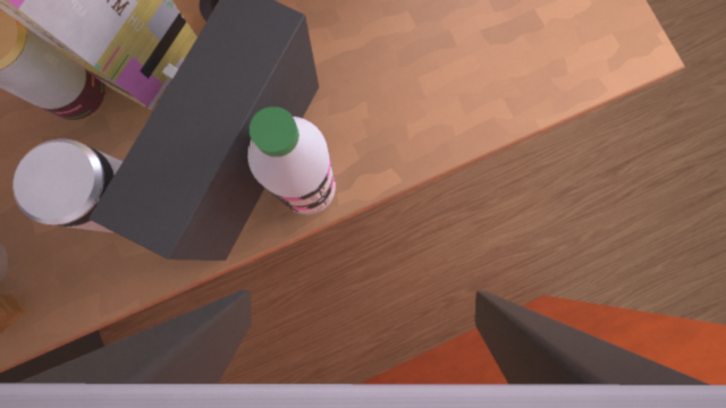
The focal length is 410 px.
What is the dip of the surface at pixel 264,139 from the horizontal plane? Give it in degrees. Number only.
0

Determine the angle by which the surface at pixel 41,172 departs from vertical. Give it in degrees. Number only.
90

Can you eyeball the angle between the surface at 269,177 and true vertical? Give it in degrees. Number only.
25

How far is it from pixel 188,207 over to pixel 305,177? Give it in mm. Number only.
92

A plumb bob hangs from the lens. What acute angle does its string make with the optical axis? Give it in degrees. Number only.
8

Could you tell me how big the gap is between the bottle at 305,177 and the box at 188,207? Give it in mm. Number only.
10

